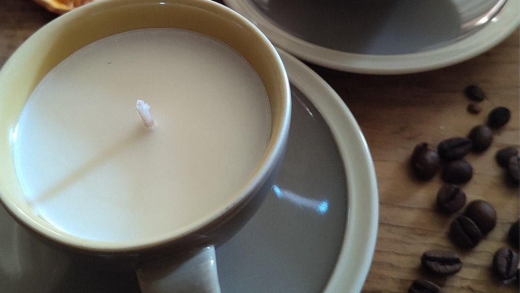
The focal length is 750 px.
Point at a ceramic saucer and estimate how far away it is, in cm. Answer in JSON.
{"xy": [361, 19], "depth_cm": 31.0}
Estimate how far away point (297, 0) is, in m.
0.318
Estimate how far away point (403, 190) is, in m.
0.278
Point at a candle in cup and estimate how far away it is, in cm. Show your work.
Pixel: (131, 159)
Edges: (20, 178), (263, 90)
Apparent span = sqrt((263 - 20)^2 + (178 - 90)^2) = 258 px
Physical span ≈ 8.6 cm
Depth = focal length * physical span / apparent span = 750 * 8.6 / 258 = 25.0 cm
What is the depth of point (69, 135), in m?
0.251
